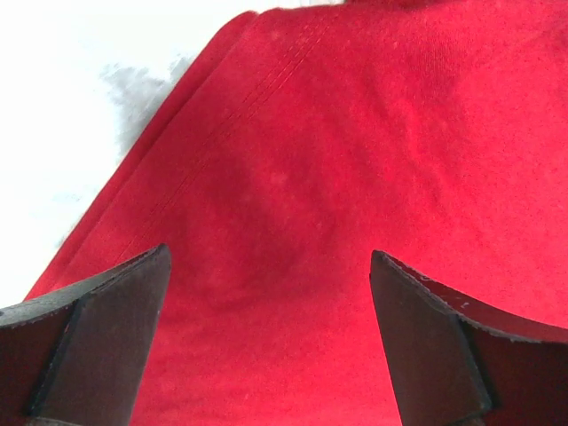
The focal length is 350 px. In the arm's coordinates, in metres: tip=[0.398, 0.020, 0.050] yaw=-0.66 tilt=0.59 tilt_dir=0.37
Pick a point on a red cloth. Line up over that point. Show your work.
Red cloth: pixel (328, 135)
Going straight down, the gripper lands at: (250, 225)
Gap right in the picture ≈ 0.040 m
Gap up in the picture ≈ 0.044 m
Picture right, in the arm's axes = (cos(yaw), sin(yaw)) = (cos(-0.66), sin(-0.66)) = (0.790, -0.613)
Picture up, in the arm's axes = (-sin(yaw), cos(yaw)) = (0.613, 0.790)
Move = gap right * picture right + gap up * picture up = 0.040 * (0.790, -0.613) + 0.044 * (0.613, 0.790) = (0.059, 0.010) m
Goal = tip + move = (0.398, 0.020) + (0.059, 0.010) = (0.457, 0.030) m
Distance to move = sqrt(0.059^2 + 0.010^2) = 0.060 m
Lined up already (within 0.02 m)? 0.060 >= 0.02, so no
